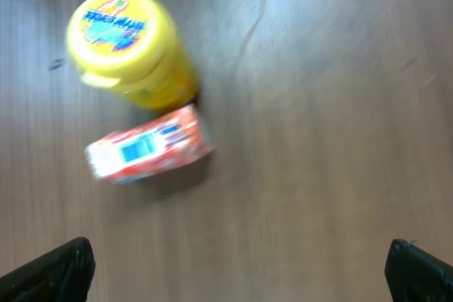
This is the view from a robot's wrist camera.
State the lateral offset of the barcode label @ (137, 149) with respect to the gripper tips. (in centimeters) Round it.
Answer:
7 cm to the left
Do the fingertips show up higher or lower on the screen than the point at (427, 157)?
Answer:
lower
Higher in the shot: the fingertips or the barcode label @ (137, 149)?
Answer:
the barcode label @ (137, 149)
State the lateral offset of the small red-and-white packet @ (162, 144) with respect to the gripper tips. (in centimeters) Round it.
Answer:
5 cm to the left
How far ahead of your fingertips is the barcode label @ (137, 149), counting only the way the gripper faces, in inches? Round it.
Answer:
4 in
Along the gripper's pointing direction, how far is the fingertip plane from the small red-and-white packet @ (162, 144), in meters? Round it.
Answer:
0.11 m
